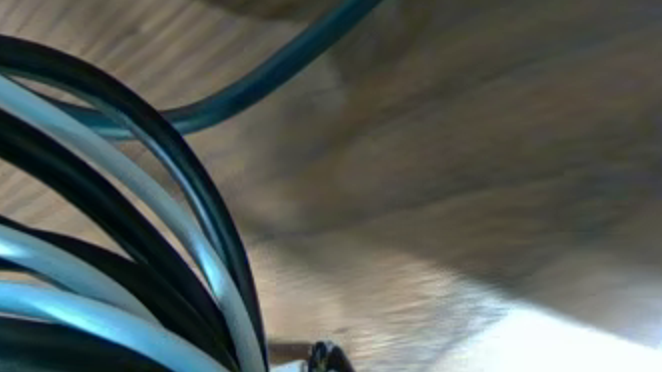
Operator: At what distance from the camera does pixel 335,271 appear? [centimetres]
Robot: 12.5 cm
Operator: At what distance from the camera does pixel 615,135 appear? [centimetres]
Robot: 9.5 cm
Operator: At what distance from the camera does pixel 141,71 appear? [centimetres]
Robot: 13.2 cm
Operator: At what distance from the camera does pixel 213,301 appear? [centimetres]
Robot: 9.6 cm
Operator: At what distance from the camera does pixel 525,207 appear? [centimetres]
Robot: 10.5 cm
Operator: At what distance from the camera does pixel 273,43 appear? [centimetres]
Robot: 11.5 cm
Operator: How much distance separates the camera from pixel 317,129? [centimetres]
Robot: 11.7 cm
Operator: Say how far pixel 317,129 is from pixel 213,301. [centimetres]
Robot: 3.8 cm
